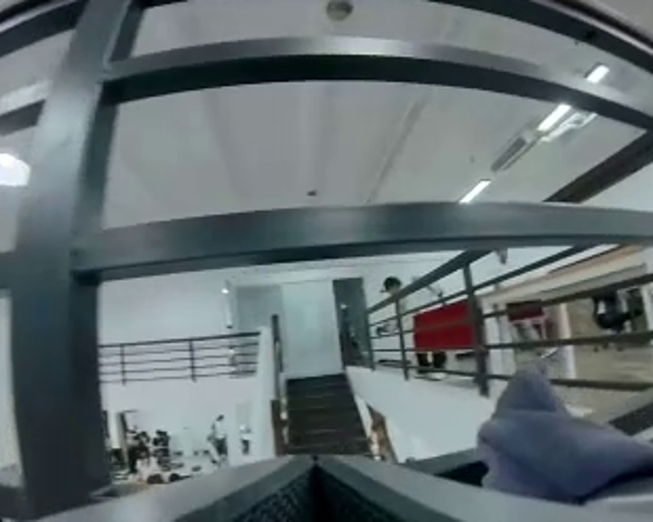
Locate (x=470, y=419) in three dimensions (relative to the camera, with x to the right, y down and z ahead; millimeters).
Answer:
(913, 973, 1749)

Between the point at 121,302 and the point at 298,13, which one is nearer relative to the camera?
the point at 298,13

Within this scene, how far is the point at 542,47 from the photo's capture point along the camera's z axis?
9.777ft

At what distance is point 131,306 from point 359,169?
18.127 ft

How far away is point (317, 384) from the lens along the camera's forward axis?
5.619 meters

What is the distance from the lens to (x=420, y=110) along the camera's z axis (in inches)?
161.05

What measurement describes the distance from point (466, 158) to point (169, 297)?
6.494 m

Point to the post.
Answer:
(64,285)

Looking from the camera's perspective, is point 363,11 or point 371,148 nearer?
point 363,11

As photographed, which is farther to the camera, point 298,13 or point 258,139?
point 258,139

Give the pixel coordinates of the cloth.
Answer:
(559, 443)

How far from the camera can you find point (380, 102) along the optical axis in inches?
164.86

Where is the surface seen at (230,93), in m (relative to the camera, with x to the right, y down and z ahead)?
(-1.182, -2.139, 3.752)

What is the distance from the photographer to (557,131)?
3.549m

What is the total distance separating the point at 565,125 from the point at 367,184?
11.965 feet

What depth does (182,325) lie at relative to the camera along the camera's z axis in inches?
249.16

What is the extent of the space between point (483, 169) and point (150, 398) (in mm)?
7807

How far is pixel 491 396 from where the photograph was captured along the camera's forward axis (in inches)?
67.61

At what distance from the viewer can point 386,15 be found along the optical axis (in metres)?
2.904
